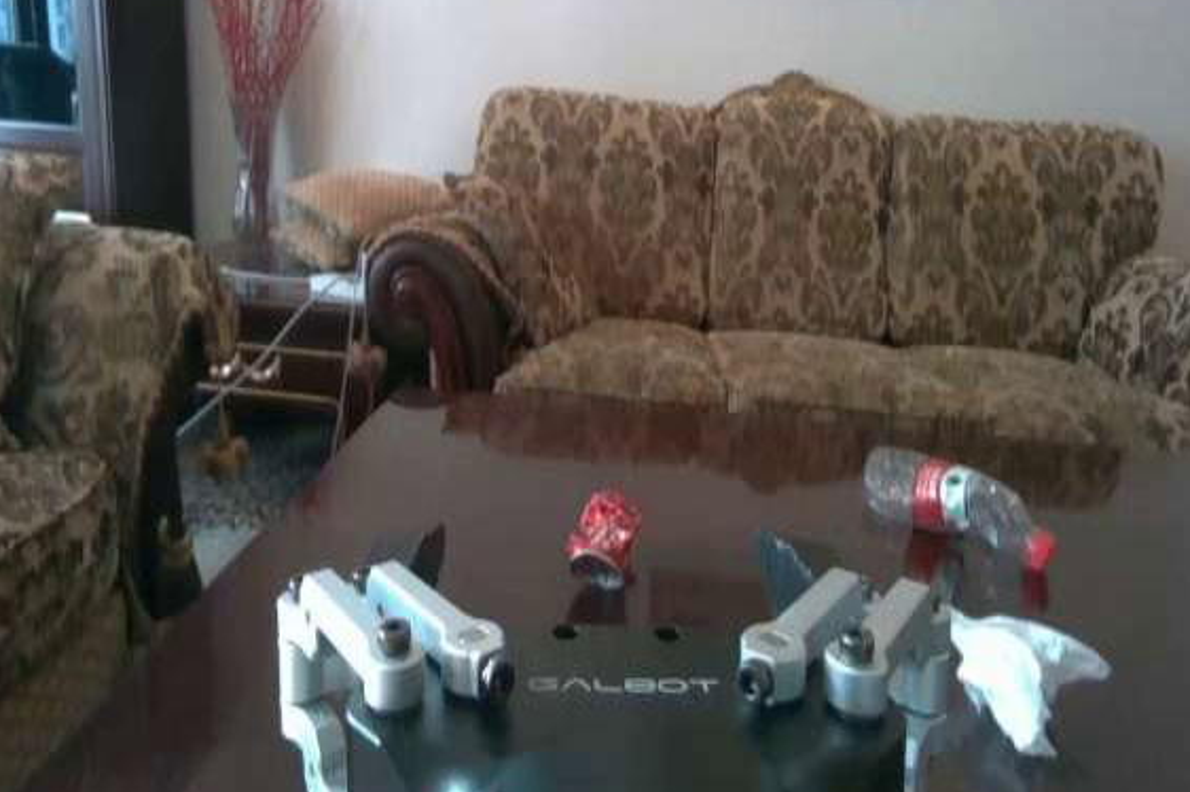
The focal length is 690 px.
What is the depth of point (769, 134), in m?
2.140
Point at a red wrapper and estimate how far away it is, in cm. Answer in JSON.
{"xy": [606, 530], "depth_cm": 66.3}
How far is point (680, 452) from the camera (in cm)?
95.6
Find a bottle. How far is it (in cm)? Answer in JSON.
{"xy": [949, 498], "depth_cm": 77.5}
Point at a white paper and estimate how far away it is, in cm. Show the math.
Position in the image: (1023, 672)
Endpoints: (985, 710), (1041, 625)
Apparent size = √((1041 − 985)² + (710 − 625)²) = 102 px
Physical size ≈ 7.5 cm
Depth = focal length × physical size ÷ apparent size = 690 × 7.5 ÷ 102 = 50.7 cm
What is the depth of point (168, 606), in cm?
120.5
